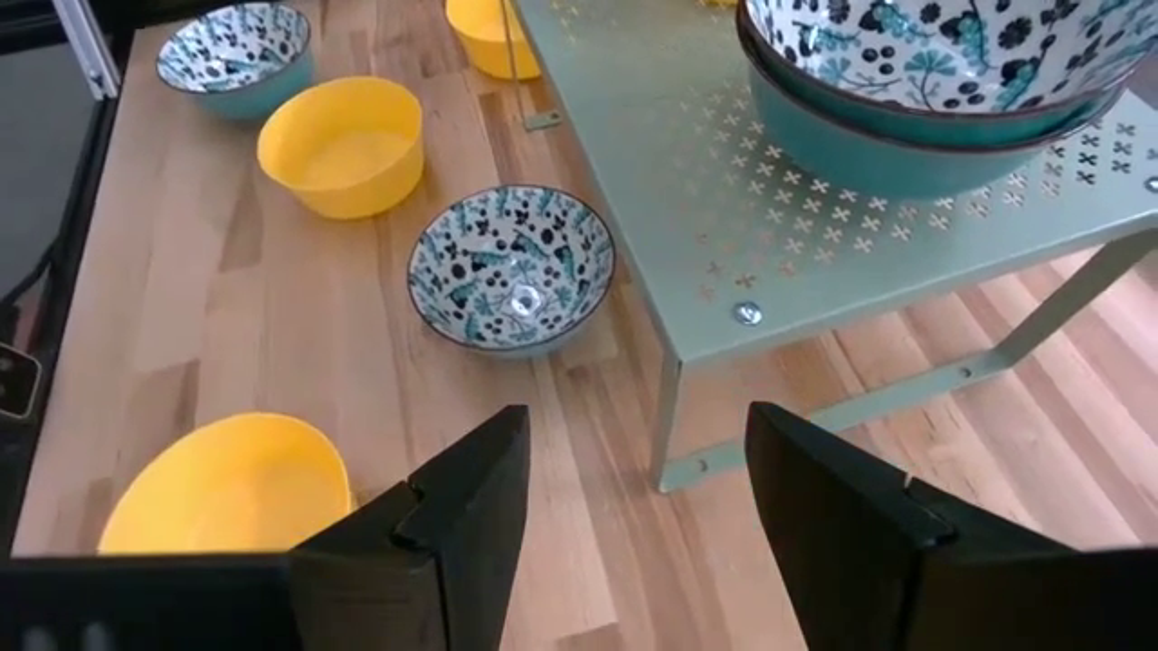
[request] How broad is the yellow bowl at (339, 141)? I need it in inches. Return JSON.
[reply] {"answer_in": 4.7}
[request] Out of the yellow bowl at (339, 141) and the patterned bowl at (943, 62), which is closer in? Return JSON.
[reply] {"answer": "patterned bowl"}
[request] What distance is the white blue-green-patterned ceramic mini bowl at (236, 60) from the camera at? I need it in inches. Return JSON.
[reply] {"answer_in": 20.3}
